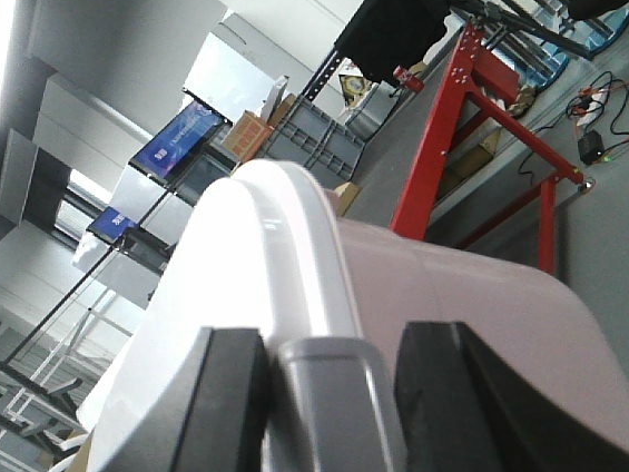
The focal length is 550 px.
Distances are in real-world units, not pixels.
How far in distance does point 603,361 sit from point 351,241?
0.555 feet

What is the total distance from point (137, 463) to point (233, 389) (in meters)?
0.02

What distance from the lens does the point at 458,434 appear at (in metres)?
0.08

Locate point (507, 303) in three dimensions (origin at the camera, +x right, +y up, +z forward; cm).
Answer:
(9.2, -3.2, 26.3)

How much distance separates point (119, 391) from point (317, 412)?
174 millimetres

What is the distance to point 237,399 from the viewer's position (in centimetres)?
8.7

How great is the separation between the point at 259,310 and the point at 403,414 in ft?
0.16

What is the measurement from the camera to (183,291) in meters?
0.23

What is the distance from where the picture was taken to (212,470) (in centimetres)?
7.4

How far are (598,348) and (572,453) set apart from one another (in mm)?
243

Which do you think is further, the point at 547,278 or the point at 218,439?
the point at 547,278

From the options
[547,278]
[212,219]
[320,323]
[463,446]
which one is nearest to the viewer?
[463,446]

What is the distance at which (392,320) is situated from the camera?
199mm

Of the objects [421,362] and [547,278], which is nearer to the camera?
[421,362]

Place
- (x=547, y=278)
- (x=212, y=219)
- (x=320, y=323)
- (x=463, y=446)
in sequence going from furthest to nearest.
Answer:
(x=547, y=278) → (x=212, y=219) → (x=320, y=323) → (x=463, y=446)

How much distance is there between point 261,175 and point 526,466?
13.7cm

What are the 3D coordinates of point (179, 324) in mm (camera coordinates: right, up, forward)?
(-52, -34, 219)

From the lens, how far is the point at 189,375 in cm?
9.4

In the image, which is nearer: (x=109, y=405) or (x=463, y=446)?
(x=463, y=446)

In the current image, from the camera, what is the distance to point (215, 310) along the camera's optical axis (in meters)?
0.18

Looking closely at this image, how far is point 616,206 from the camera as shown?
183.9cm

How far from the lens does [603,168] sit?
80.39 inches

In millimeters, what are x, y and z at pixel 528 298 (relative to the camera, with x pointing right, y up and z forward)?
(106, -31, 276)
